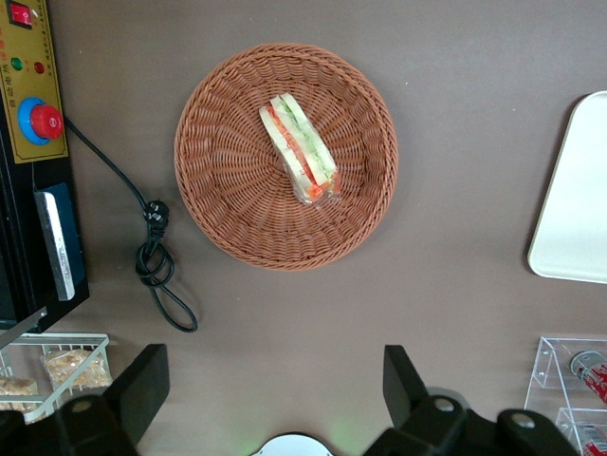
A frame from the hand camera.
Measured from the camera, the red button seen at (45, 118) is 18.1 inches away.
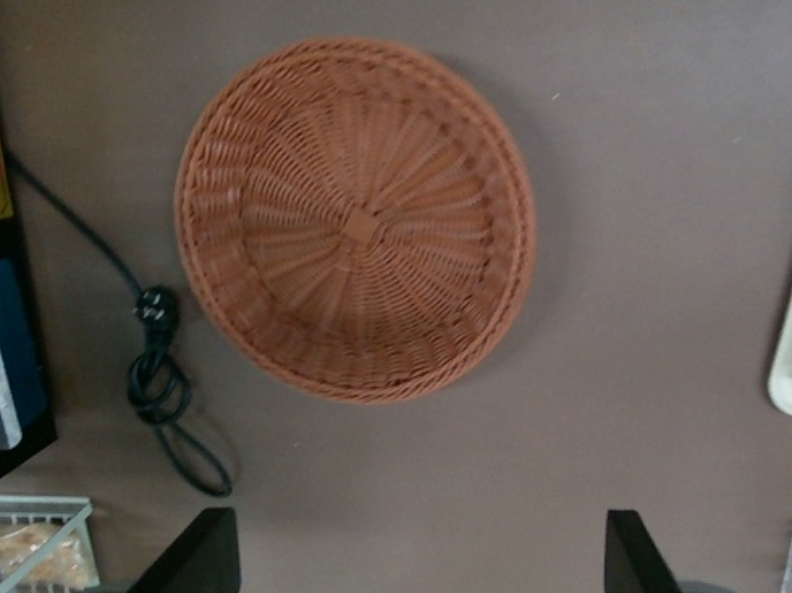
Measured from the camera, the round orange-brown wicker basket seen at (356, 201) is 20.9 inches away.
